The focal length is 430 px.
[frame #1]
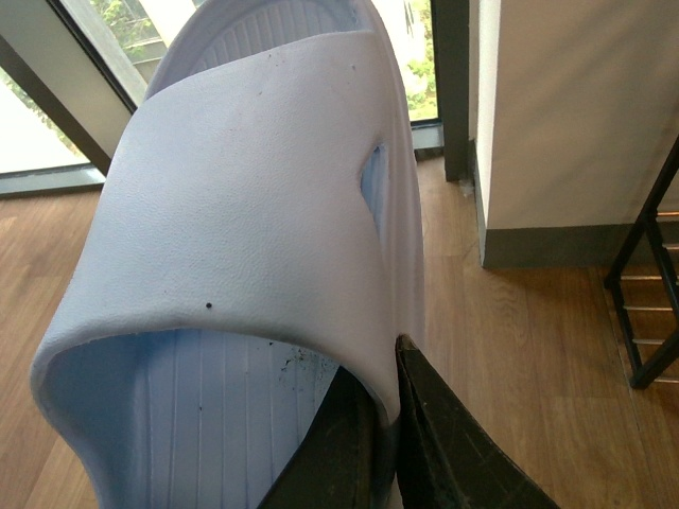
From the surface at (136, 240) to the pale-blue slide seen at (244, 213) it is 2.2 centimeters.
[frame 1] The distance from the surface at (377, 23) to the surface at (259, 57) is 4.3 centimeters.
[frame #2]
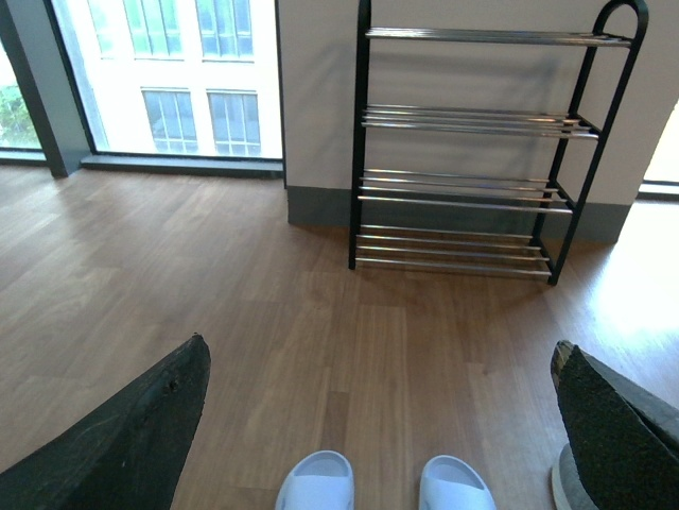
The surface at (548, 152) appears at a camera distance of 103.6 centimeters.
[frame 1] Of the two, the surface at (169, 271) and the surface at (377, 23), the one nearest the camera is the surface at (169, 271).
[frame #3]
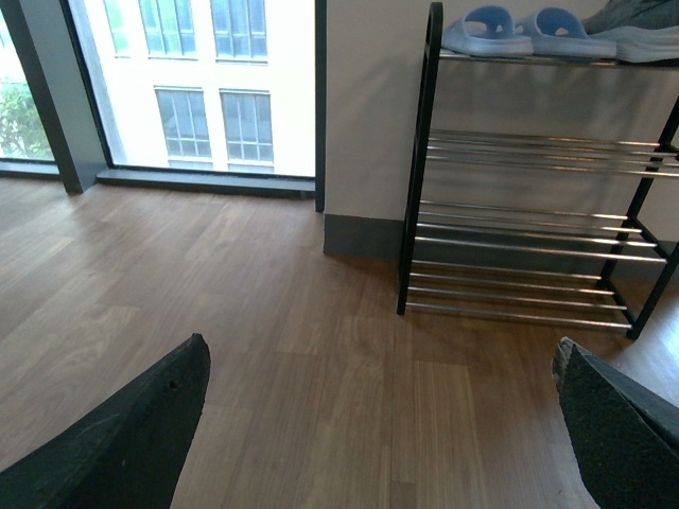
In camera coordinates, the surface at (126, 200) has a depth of 138.5 centimeters.
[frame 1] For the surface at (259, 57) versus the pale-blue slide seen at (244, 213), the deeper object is the surface at (259, 57).
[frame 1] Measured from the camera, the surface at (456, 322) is 69.5 centimeters away.
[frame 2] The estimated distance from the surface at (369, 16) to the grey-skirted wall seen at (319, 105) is 31.2 centimeters.
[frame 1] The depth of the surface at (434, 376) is 8.0 centimeters.
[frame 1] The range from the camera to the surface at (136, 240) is 7.7 centimeters.
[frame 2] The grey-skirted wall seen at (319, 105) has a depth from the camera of 103.5 centimeters.
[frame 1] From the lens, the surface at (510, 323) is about 67.6 centimeters away.
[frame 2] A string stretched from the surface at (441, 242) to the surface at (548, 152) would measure 34.1 centimeters.
